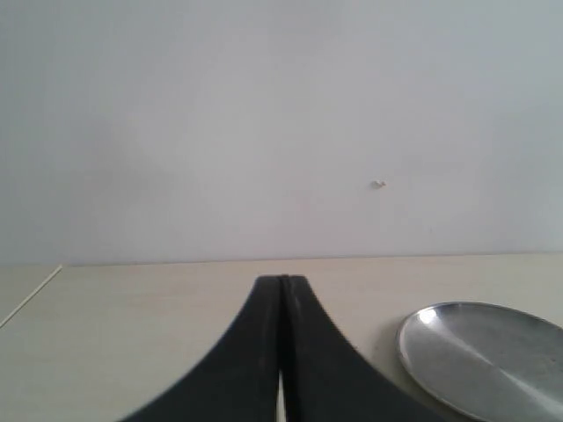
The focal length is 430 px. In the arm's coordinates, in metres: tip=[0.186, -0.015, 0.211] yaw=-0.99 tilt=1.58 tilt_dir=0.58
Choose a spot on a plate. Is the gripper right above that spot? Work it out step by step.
Plate: at (488, 356)
Spot straight below the gripper: below the picture
Gap right in the picture: about 0.207 m
Gap up in the picture: about 0.272 m
Picture right, in the arm's axes = (cos(yaw), sin(yaw)) = (cos(-0.99), sin(-0.99)) = (0.549, -0.836)
Picture up, in the arm's axes = (-sin(yaw), cos(yaw)) = (0.836, 0.549)
Move = gap right * picture right + gap up * picture up = 0.207 * (0.549, -0.836) + 0.272 * (0.836, 0.549) = (0.341, -0.024) m
Target = tip + move = (0.186, -0.015) + (0.341, -0.024) = (0.527, -0.039) m
Length of the move = sqrt(0.341^2 + (-0.024)^2) = 0.342 m
Lined up (within 0.02 m)? 0.342 >= 0.02, so no
